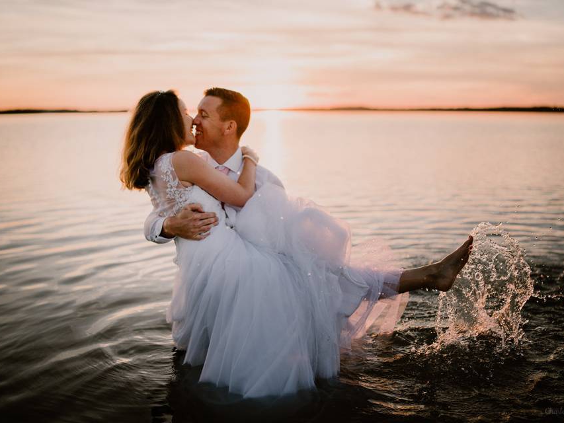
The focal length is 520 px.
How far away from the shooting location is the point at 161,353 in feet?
18.0

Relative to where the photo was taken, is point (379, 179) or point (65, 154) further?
point (65, 154)

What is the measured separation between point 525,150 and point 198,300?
107 feet

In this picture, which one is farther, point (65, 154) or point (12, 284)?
point (65, 154)

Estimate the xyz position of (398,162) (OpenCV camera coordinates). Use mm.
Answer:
(5887, -2460, 26093)

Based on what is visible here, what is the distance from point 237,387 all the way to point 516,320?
11.3ft

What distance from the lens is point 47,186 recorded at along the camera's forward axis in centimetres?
1754

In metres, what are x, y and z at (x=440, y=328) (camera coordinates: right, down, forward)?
(1.81, 1.33, 5.87)

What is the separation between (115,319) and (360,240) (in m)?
5.11

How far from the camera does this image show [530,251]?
884 cm

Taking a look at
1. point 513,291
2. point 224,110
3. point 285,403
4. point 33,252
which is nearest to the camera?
point 285,403

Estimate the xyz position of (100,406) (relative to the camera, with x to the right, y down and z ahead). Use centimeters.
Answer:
(-157, 169, 449)

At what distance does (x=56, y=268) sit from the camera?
840 centimetres

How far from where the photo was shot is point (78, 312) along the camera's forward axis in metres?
6.61

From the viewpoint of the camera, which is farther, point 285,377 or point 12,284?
point 12,284

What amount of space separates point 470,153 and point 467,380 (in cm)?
2834

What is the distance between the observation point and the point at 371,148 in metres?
37.5

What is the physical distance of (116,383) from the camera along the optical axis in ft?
16.0

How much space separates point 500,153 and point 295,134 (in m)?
35.5

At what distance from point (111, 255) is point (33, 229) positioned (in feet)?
10.2

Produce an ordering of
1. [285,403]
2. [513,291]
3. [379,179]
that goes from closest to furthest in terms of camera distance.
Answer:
[285,403]
[513,291]
[379,179]

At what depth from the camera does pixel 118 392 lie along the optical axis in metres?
4.71

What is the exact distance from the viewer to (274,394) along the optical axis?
427 cm
